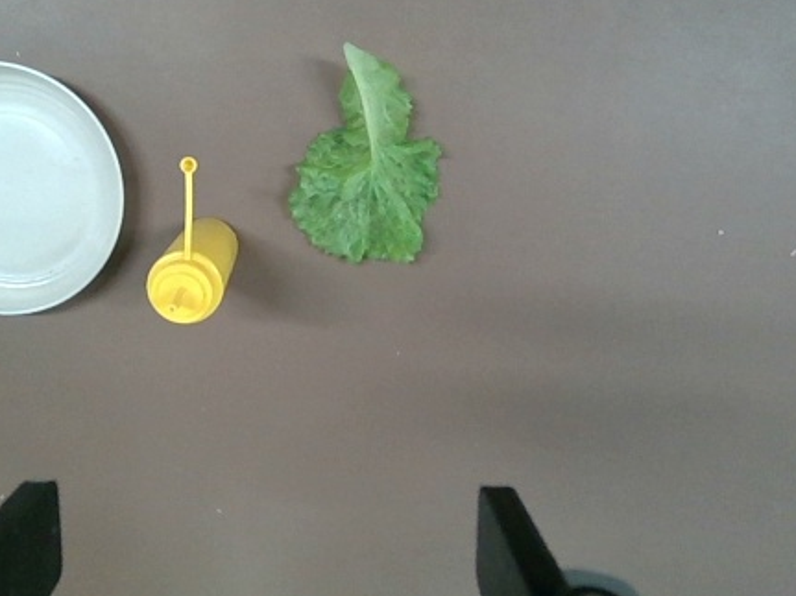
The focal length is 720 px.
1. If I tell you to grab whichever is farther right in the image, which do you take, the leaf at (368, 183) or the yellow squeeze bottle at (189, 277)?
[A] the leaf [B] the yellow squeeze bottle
[A] the leaf
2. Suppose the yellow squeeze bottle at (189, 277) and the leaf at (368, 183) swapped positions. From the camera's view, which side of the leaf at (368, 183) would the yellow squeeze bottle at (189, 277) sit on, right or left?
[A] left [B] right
[B] right
